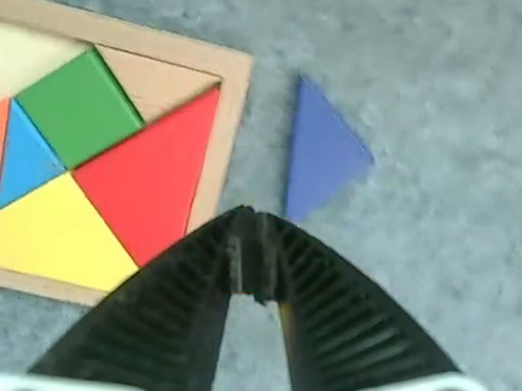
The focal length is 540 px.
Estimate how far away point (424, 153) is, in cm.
22.3
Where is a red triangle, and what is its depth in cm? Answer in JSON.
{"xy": [139, 184], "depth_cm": 21.6}
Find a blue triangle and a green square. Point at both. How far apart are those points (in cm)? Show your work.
Blue triangle: at (330, 156), depth: about 21.3 cm
Green square: at (77, 105), depth: about 20.8 cm
Difference in the image plane: about 9.9 cm
Depth difference = 21.3 - 20.8 = 0.5 cm
Straight-line distance = sqrt(difference in the image plane^2 + depth difference^2) = sqrt(9.9^2 + 0.5^2) = 9.9 cm
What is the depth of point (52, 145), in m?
0.212
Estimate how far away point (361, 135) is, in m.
0.221
